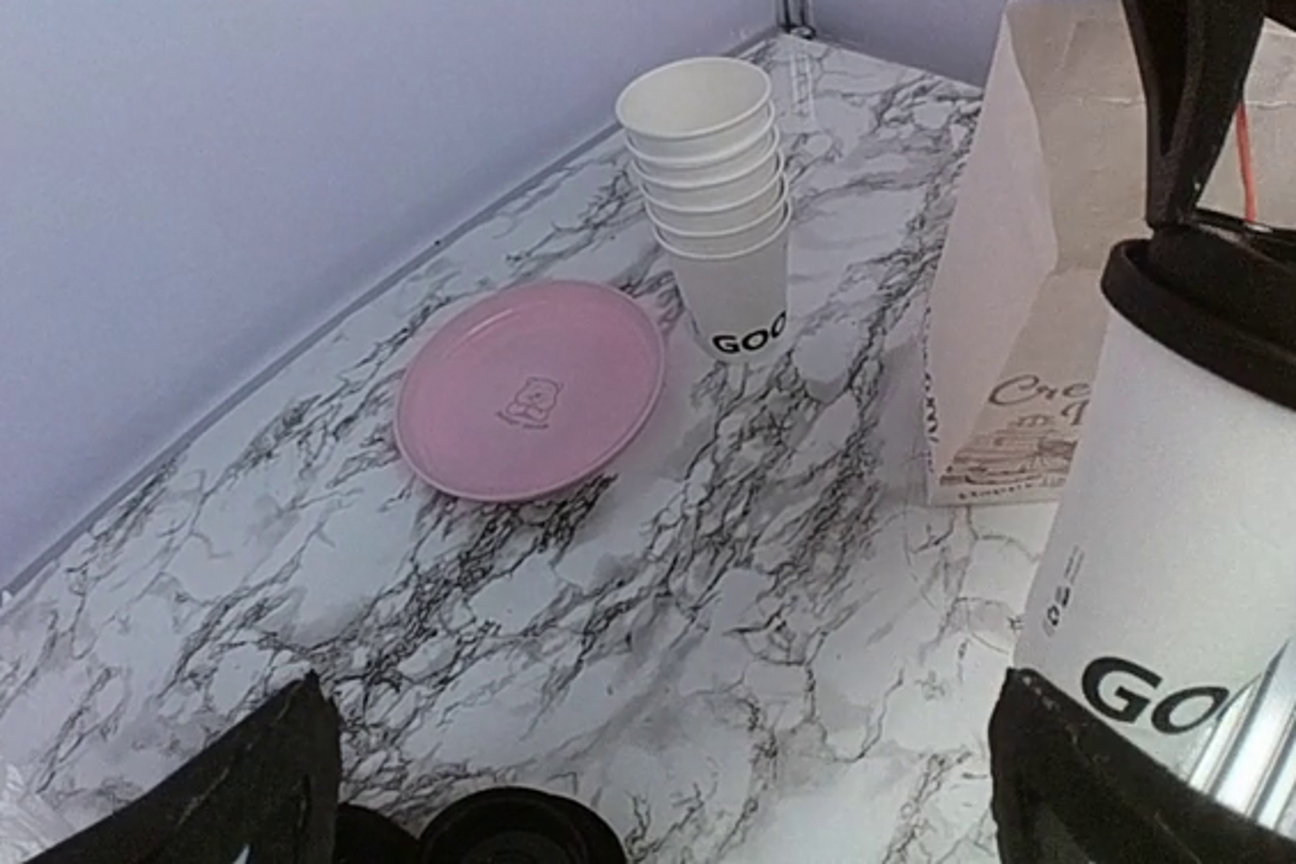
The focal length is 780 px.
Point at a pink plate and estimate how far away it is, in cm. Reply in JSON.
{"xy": [536, 387], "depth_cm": 55.5}
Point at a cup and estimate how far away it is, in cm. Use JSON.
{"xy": [736, 295], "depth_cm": 48.3}
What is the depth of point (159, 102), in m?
0.502
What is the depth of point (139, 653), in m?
0.448
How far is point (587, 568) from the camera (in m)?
0.448
